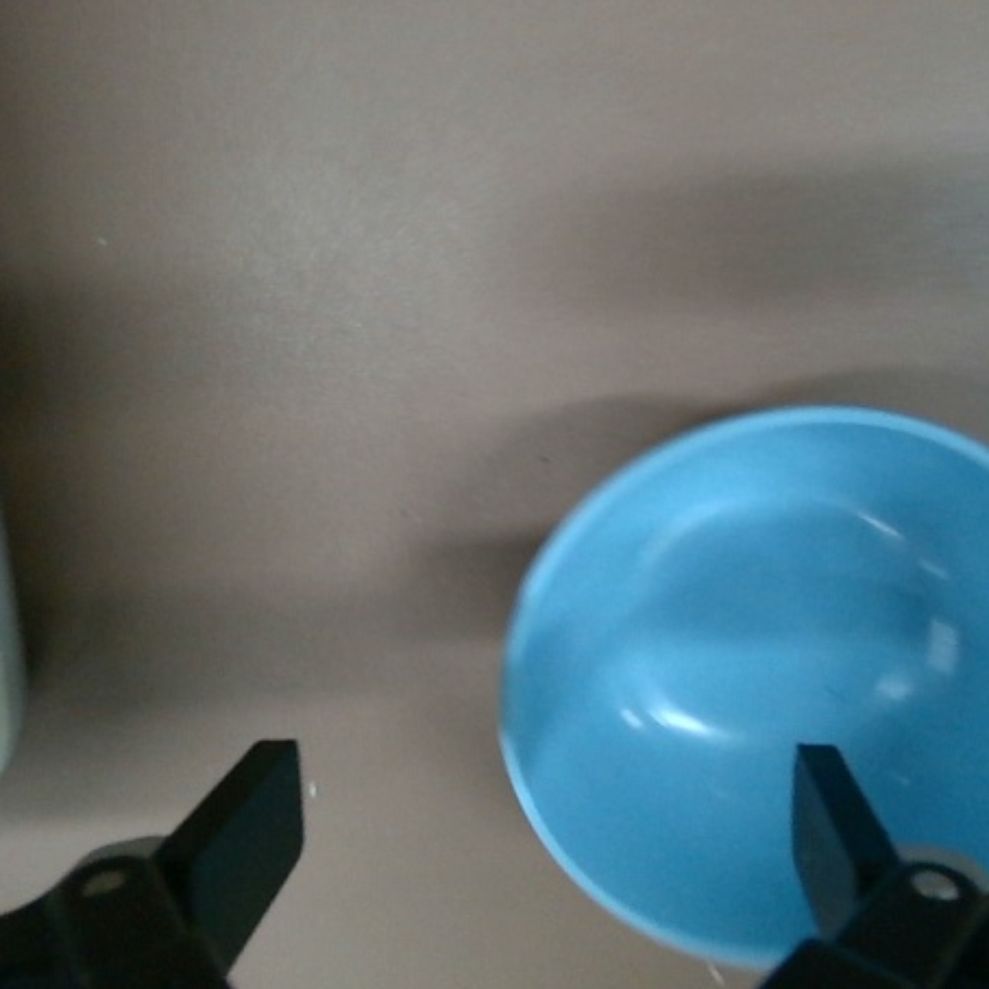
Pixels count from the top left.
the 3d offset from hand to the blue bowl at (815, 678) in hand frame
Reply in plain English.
Using the gripper's own axes, the move from the fingertips to the blue bowl at (815, 678) is 67 millimetres right, 4 millimetres up and 58 millimetres forward.

